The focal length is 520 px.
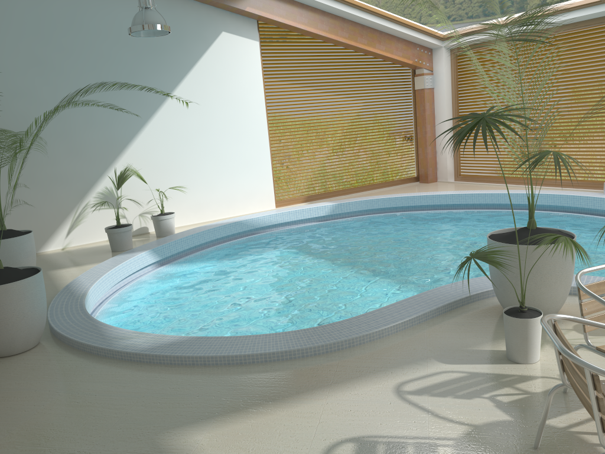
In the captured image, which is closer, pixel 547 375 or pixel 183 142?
pixel 547 375

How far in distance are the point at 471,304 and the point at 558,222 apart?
186 inches

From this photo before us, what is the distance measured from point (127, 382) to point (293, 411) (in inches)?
51.8

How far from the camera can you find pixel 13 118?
8.01 metres

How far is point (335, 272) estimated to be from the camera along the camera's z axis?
6.85 m

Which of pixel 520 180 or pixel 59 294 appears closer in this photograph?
pixel 59 294

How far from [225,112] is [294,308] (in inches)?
210

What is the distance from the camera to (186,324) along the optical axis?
546cm

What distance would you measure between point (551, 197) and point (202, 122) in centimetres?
638

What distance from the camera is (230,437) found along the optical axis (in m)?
2.96

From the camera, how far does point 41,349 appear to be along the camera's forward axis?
4.49 meters

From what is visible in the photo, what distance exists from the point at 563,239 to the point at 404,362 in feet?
4.37

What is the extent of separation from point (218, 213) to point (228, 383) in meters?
6.64

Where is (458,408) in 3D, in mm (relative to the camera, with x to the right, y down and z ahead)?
(905, 1052, 3034)

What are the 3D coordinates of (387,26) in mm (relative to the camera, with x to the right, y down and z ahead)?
(1749, -4137, 10807)

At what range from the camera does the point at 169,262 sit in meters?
8.16

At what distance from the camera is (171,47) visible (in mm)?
9148

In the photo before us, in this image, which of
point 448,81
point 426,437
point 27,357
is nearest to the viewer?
point 426,437

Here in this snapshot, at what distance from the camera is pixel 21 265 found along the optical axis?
21.1 ft

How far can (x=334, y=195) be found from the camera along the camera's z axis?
1160 cm

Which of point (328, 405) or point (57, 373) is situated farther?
point (57, 373)

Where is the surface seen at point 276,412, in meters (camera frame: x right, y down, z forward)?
(-0.16, 1.12, 3.17)

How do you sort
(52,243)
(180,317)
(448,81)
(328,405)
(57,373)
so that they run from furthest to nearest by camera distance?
(448,81)
(52,243)
(180,317)
(57,373)
(328,405)
